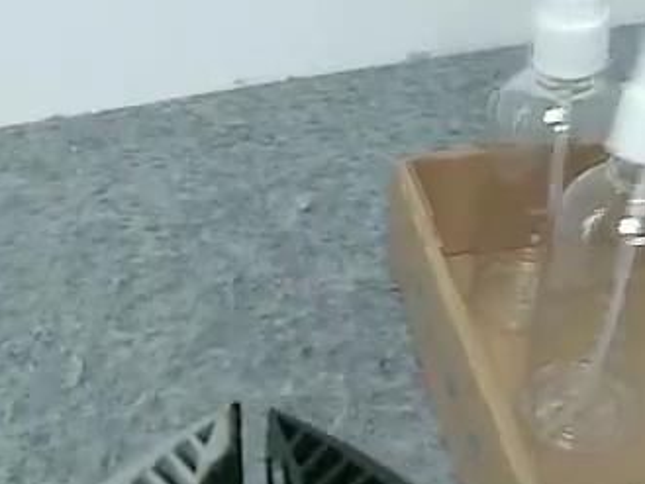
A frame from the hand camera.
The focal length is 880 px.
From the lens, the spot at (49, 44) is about 17.4 in away.
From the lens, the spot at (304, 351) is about 12.9 in away.
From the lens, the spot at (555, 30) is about 10.3 in away.
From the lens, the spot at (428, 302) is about 11.6 in away.
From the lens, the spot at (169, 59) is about 18.2 in away.
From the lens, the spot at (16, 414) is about 12.2 in away.
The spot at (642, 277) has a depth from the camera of 9.4 in.
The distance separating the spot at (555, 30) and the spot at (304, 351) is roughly 5.6 in.
